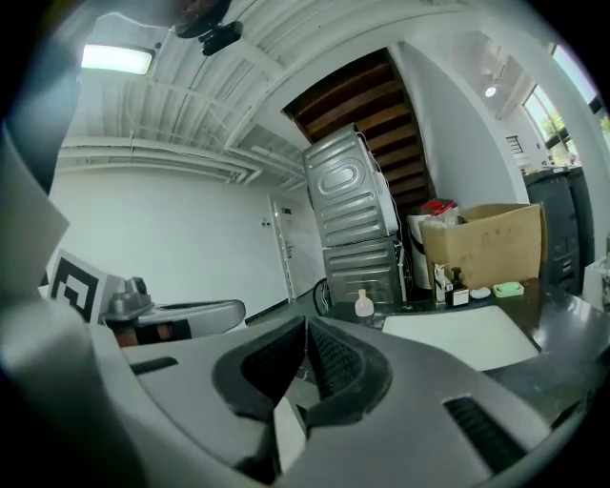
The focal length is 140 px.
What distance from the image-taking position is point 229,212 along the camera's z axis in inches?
78.98

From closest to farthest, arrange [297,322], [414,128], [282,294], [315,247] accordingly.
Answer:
[297,322] < [414,128] < [282,294] < [315,247]

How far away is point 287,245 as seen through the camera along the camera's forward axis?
9.133 ft

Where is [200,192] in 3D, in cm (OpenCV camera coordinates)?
(-149.9, -75.1, 169.6)

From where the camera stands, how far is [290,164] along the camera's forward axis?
2183 millimetres

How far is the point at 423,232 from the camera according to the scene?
0.722m

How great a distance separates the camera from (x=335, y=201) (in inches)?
38.23

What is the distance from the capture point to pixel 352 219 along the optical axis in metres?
0.916

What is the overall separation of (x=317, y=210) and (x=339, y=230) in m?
0.229

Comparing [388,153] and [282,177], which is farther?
[282,177]

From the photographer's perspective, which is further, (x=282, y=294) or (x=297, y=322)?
(x=282, y=294)

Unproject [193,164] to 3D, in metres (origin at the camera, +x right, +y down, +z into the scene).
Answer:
(-1.598, -1.135, 1.552)

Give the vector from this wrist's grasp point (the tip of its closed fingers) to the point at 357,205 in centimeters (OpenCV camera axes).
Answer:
(33.6, -31.0, 77.7)

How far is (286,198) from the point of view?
3032 mm

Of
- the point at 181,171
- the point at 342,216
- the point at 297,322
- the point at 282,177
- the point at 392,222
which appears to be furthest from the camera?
the point at 282,177

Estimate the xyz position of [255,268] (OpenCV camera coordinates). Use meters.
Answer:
(-0.810, 0.367, 2.199)

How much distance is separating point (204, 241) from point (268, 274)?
1127mm

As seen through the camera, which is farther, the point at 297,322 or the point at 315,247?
the point at 315,247

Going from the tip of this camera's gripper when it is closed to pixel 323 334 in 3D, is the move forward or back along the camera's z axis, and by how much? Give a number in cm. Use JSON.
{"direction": "back", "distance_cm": 2.1}

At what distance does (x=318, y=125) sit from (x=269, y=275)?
229.5 centimetres

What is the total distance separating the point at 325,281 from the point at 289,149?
7.097 feet

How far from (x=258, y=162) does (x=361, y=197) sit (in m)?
1.915

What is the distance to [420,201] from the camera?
196.0 centimetres

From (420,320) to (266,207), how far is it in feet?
8.746

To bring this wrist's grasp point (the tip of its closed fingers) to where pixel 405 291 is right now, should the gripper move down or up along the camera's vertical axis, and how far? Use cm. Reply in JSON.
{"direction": "down", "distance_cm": 23.0}

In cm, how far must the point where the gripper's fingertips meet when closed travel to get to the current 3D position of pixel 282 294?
257.5

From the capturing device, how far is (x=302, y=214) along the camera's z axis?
334.3cm
